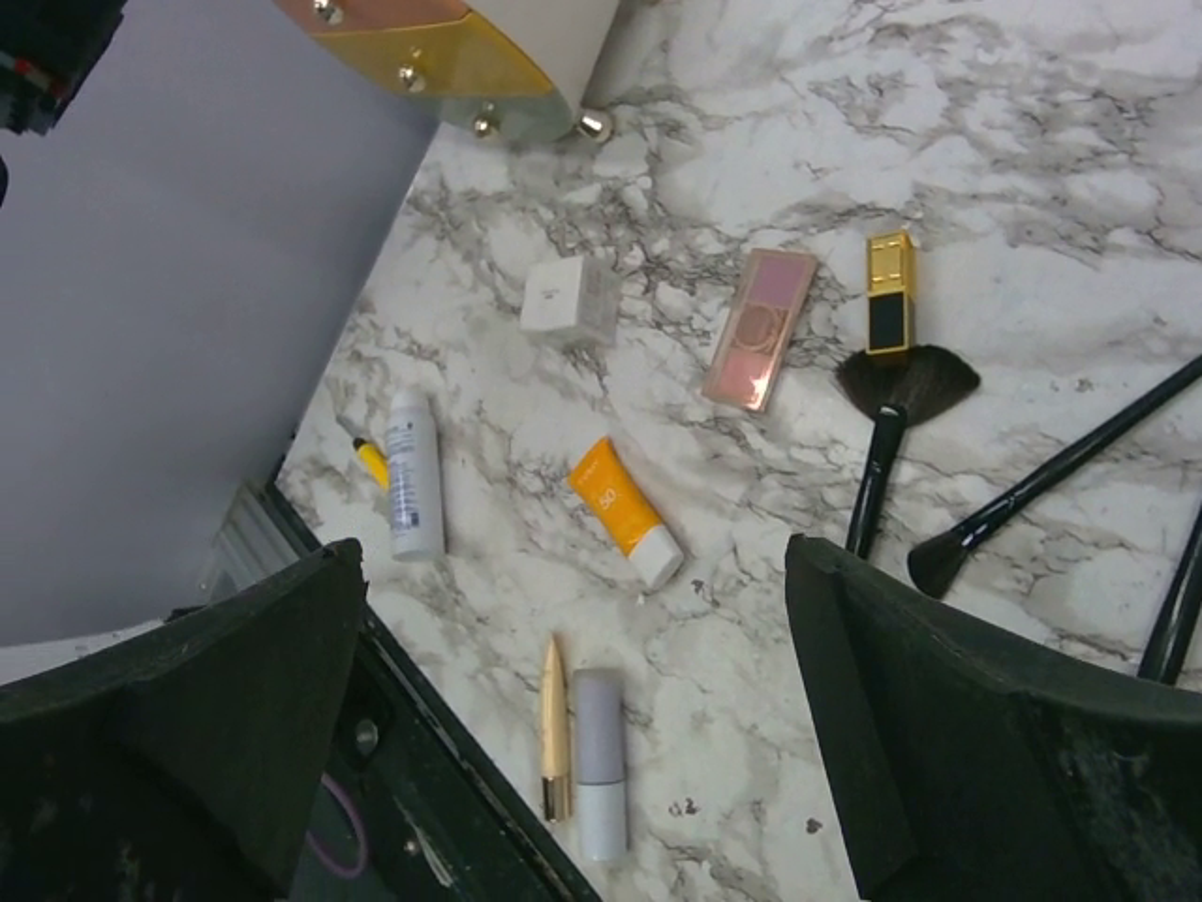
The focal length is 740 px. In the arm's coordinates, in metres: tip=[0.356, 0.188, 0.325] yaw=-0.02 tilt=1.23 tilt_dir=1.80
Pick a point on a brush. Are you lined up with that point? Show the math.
Brush: at (941, 555)
Going straight down, the gripper lands at: (941, 620)
Gap right in the image ≈ 0.006 m
Gap up in the image ≈ 0.033 m
Image right, in the arm's axes = (cos(yaw), sin(yaw)) = (cos(-0.02), sin(-0.02)) = (1.000, -0.020)
Image up, in the arm's axes = (-sin(yaw), cos(yaw)) = (0.020, 1.000)
Move = gap right × image right + gap up × image up = 0.006 × (1.000, -0.020) + 0.033 × (0.020, 1.000) = (0.007, 0.033) m
Goal = tip + move = (0.356, 0.188) + (0.007, 0.033) = (0.363, 0.221) m
Length of the move = √(0.007² + 0.033²) = 0.034 m
Lined up (within 0.02 m)? 0.034 ≥ 0.02, so no
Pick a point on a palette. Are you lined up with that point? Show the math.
Palette: at (778, 277)
Going straight down, the gripper lands at: (941, 620)
Gap right in the image ≈ -0.067 m
Gap up in the image ≈ 0.221 m
Image right, in the arm's axes = (cos(yaw), sin(yaw)) = (cos(-0.02), sin(-0.02)) = (1.000, -0.020)
Image up, in the arm's axes = (-sin(yaw), cos(yaw)) = (0.020, 1.000)
Move = gap right × image right + gap up × image up = -0.067 × (1.000, -0.020) + 0.221 × (0.020, 1.000) = (-0.063, 0.222) m
Goal = tip + move = (0.356, 0.188) + (-0.063, 0.222) = (0.293, 0.410) m
Length of the move = √((-0.063)² + 0.222²) = 0.231 m
Lined up (within 0.02 m)? 0.231 ≥ 0.02, so no
